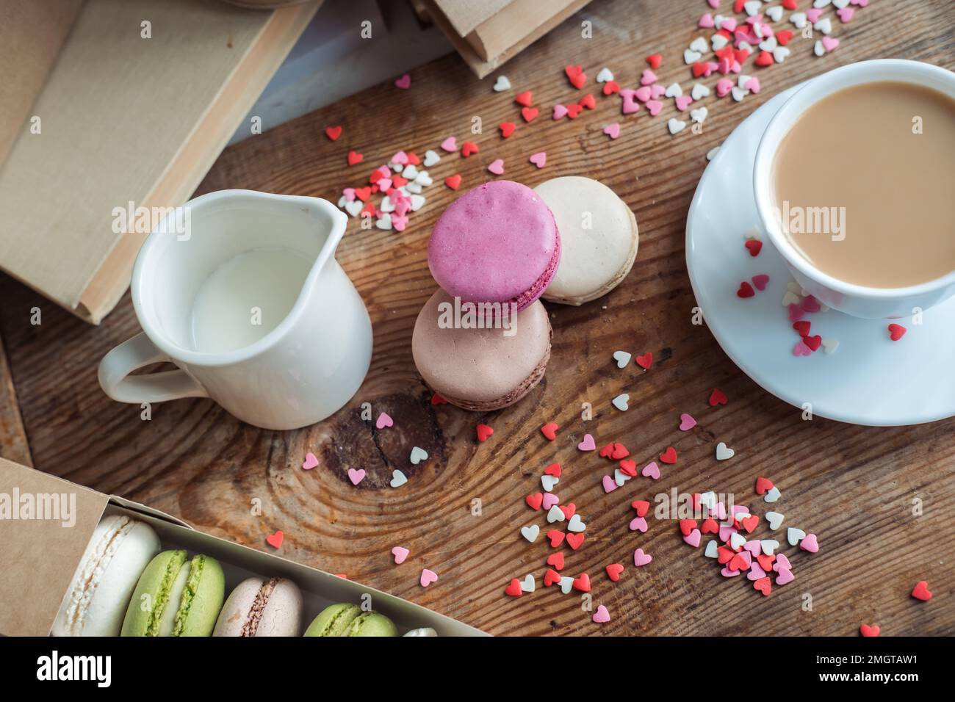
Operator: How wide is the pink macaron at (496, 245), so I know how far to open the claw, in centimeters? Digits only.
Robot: 4.5
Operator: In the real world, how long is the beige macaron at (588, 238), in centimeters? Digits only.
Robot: 4.5
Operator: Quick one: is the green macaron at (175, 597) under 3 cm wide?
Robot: No.
